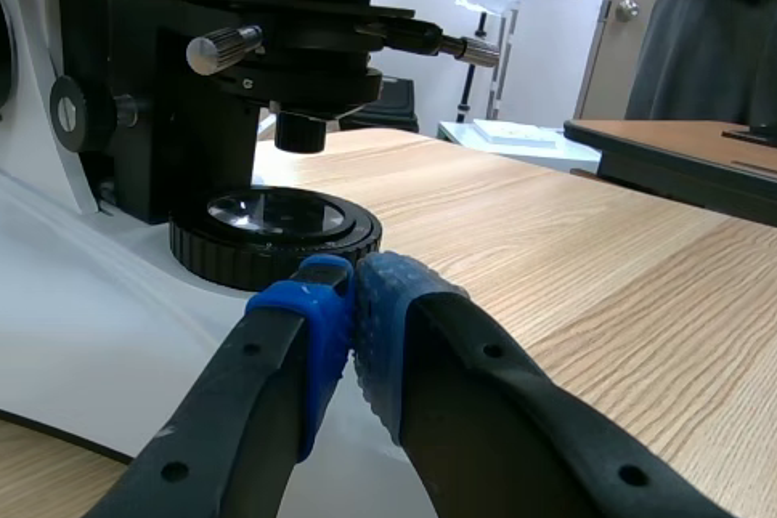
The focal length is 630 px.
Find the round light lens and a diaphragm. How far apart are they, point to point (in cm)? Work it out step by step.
Round light lens: at (275, 223), depth ≈ 18.4 cm
Diaphragm: at (318, 52), depth ≈ 17.5 cm
Offset in the image plane ≈ 4.8 cm
Depth offset = 18.4 − 17.5 = 0.9 cm
Total distance = √(offset in the image plane² + depth offset²) = √(4.8² + 0.9²) = 4.9 cm
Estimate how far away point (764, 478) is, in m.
0.233
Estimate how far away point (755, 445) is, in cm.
25.2
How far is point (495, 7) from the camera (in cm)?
241.3
